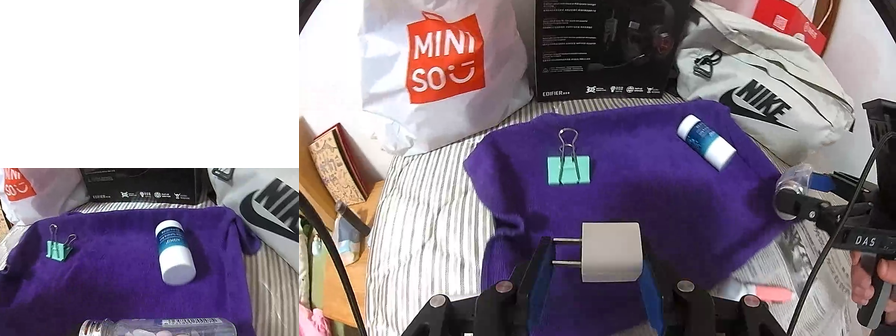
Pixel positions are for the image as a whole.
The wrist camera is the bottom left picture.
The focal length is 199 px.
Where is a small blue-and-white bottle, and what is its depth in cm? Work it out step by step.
Position in the image: (175, 255)
Edge pixels: (158, 255), (189, 250)
Size in the image = √((189 - 158)² + (255 - 250)²) = 31 px
Physical size ≈ 3.3 cm
Depth = focal length · physical size / size in the image = 199 · 3.3 / 31 = 21.2 cm
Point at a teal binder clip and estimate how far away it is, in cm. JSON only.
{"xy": [57, 249], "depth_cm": 26.9}
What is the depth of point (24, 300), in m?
0.24
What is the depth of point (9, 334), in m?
0.20
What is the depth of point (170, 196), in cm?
31.7
